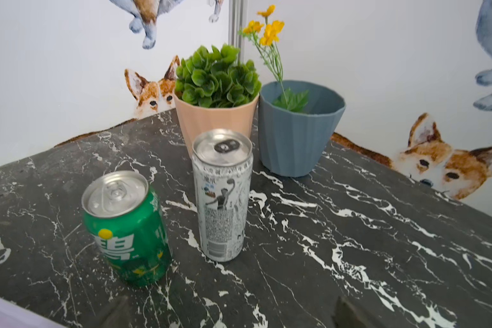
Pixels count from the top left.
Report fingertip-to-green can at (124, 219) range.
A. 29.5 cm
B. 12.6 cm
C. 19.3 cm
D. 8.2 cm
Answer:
B
